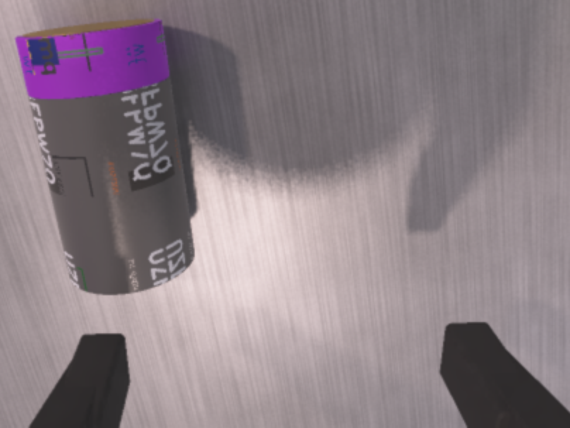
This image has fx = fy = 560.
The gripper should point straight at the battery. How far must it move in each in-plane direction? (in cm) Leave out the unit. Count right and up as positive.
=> [-3.8, +4.6]
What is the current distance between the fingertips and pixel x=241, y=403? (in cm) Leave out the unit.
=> 6.6
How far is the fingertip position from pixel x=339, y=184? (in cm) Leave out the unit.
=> 5.3
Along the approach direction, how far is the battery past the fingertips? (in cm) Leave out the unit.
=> 1.1
